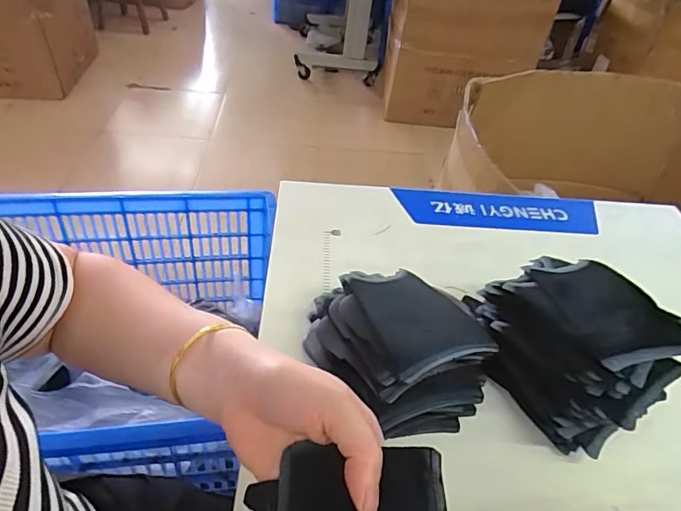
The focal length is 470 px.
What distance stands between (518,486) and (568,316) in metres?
0.14

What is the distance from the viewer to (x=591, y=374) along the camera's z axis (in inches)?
14.33

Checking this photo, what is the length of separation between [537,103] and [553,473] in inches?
44.63

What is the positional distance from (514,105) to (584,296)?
101.5 cm

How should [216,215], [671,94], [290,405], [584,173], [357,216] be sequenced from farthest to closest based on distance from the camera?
[584,173] > [671,94] > [216,215] > [357,216] > [290,405]

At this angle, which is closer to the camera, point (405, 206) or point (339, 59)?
point (405, 206)

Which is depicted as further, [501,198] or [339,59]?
[339,59]

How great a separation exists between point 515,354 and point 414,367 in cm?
10.1

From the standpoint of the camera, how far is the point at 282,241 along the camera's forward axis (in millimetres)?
542

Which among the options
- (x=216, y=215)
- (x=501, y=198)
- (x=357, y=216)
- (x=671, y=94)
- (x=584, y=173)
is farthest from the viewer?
(x=584, y=173)

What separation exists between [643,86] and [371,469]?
135.3 centimetres

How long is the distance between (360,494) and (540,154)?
1330mm

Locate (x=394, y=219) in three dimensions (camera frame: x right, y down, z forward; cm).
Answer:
(6.7, -4.6, 60.1)

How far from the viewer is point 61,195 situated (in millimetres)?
780

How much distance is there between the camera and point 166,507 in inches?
17.72

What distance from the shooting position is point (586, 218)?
63.9 centimetres

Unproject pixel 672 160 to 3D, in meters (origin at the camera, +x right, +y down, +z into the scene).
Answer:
(0.882, -0.254, 1.314)

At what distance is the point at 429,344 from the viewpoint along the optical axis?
1.243 ft

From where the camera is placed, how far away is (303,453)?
0.863ft

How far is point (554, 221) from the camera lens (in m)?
0.63

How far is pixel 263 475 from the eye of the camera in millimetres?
269

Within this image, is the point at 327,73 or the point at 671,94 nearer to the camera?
the point at 671,94

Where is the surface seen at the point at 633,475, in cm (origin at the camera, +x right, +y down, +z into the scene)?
(22.7, 17.1, 38.2)
